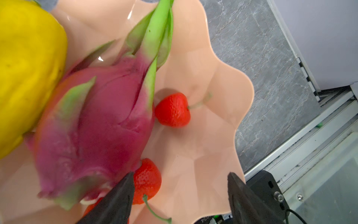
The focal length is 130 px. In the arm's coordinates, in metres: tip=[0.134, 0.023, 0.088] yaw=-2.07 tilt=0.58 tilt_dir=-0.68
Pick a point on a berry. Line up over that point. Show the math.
Berry: at (148, 179)
Going straight down, the gripper lands at: (173, 157)
Error right in the picture: about -0.026 m
Error up in the picture: about -0.009 m
Picture right, in the arm's axes = (cos(yaw), sin(yaw)) = (cos(-2.07), sin(-2.07)) = (-0.479, -0.878)
Picture up, in the arm's axes = (-sin(yaw), cos(yaw)) = (0.878, -0.479)
Move = error right * picture right + error up * picture up = -0.026 * (-0.479, -0.878) + (-0.009) * (0.878, -0.479) = (0.005, 0.027) m
New position = tip + move = (0.134, 0.023) + (0.005, 0.027) = (0.139, 0.050) m
Length of the move = sqrt(0.005^2 + 0.027^2) = 0.027 m
Already lined up (within 0.02 m)? 0.027 >= 0.02, so no
